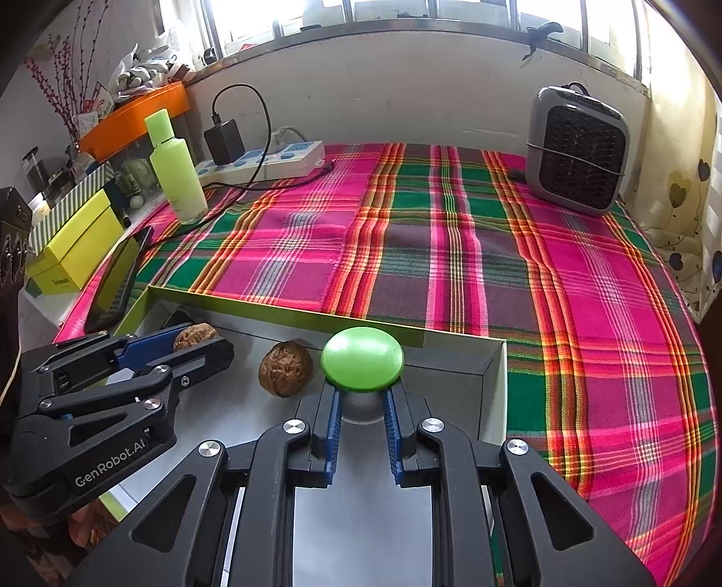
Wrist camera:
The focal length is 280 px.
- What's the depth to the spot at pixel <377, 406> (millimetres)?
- 106 mm
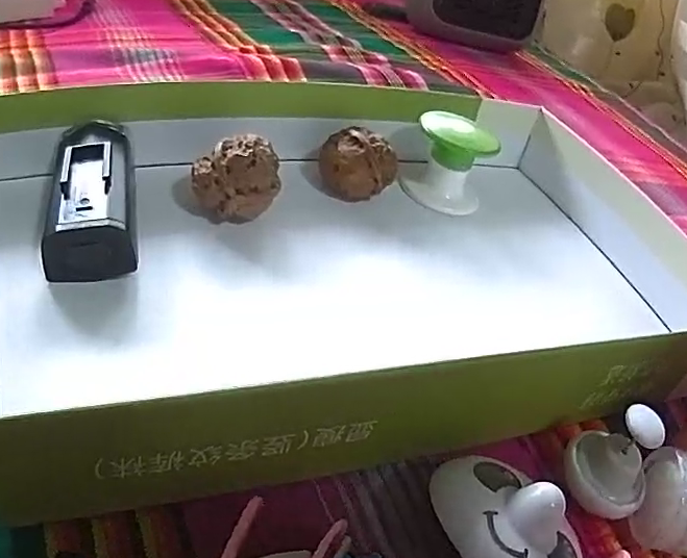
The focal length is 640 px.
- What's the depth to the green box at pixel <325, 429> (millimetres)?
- 130 mm
